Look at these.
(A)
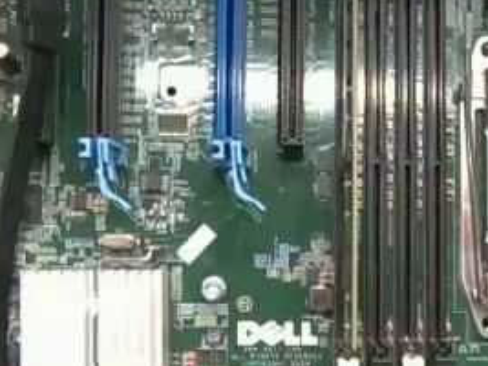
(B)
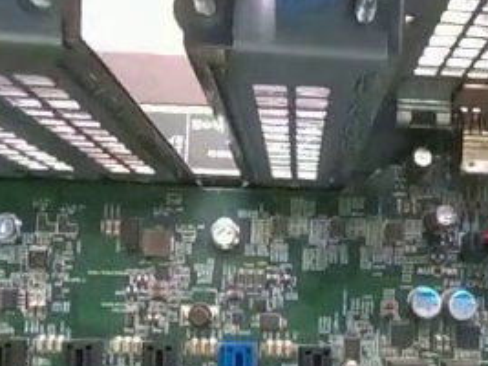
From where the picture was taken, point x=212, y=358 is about 19.6 centimetres away.
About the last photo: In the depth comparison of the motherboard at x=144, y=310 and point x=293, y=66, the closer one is point x=293, y=66.
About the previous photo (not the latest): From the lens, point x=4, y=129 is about 25.5 centimetres away.
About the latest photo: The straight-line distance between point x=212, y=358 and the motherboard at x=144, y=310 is 2.2 centimetres.
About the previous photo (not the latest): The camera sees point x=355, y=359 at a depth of 22.5 centimetres.
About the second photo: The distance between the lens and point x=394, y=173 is 20.0 centimetres.
